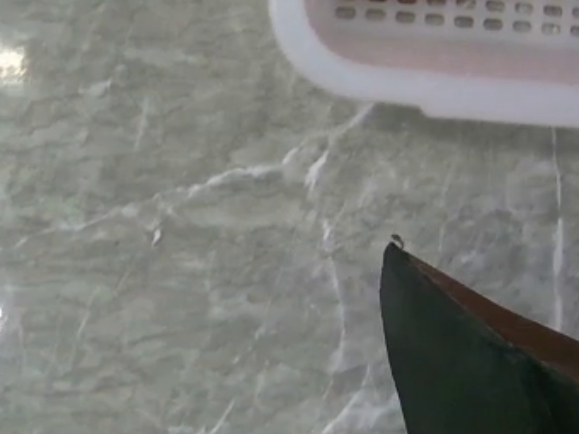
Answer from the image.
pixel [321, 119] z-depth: 36.0 centimetres
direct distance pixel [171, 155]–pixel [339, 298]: 12.0 centimetres
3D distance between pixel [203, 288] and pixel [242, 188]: 5.8 centimetres
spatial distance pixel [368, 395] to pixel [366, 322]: 4.2 centimetres
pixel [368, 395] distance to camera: 38.5 centimetres
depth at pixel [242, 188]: 35.7 centimetres
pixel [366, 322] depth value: 37.9 centimetres
